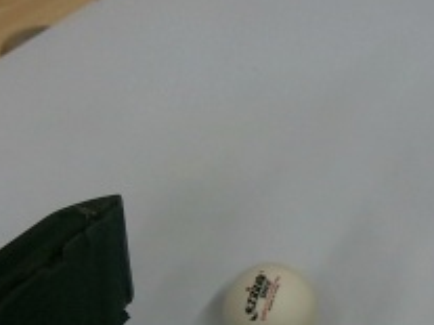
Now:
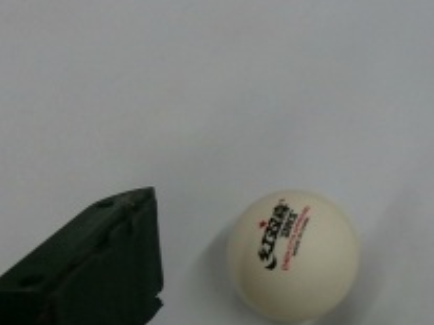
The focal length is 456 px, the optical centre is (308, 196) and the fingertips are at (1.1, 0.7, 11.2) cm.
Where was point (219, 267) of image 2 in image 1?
[217, 316]
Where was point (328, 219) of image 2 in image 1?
[293, 283]
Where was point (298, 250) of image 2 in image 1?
[272, 307]
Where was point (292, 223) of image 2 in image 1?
[268, 288]
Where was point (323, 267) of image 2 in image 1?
[289, 318]
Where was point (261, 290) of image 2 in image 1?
out of view
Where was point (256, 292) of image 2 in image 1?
out of view
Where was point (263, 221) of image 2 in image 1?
[248, 286]
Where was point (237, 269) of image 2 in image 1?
[231, 319]
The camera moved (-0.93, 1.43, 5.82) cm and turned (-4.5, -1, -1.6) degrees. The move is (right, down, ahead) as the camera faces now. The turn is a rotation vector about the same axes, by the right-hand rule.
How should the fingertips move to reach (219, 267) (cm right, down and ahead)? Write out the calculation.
Match in image 1: (217, 316)
Lens distortion: small
With the camera's turn undone = (217, 316) rotated by (4.5, 1, 1.6) degrees = (224, 276)
Disparity in y = 276 - 267 = 9 px, too small to triangulate
Depth by eye: about 15.5 cm
Right of the camera = (x - centre x) * depth / focal length = (219 - 308) * 15.5 / 456 = -3.0 cm
Down from the camera = (y - centre y) * depth / focal length = (267 - 196) * 15.5 / 456 = 2.4 cm
Offset = (right, down, depth) - fingertips = (-3.0, 2.4, 15.5) - (1.1, 0.7, 11.2) = (-4.1, 1.7, 4.3) cm
Between the fingers? no
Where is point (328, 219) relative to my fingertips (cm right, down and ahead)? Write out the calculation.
Match in image 1: (293, 283)
Lens distortion: small
With the camera's turn undone = (293, 283) rotated by (4.5, 1, 1.6) degrees = (299, 246)
Disparity in x = 299 - 328 = -29 px
Pixels from centre = 299 - 308 = -9 px
Depth = (focal length * move right - pixels from centre * move ahead) / disparity = (456 * (-0.93) - (-9) * 5.82) / (-29) = (-424.08 - (-52.38)) / (-29) = -371.7 / (-29) = 12.8 cm
Right of the camera = (x - centre x) * depth / focal length = (328 - 308) * 12.8 / 456 = 0.6 cm
Down from the camera = (y - centre y) * depth / focal length = (219 - 196) * 12.8 / 456 = 0.6 cm
Offset = (right, down, depth) - fingertips = (0.6, 0.6, 12.8) - (1.1, 0.7, 11.2) = (-0.5, -0.1, 1.6) cm
Between the fingers? maybe
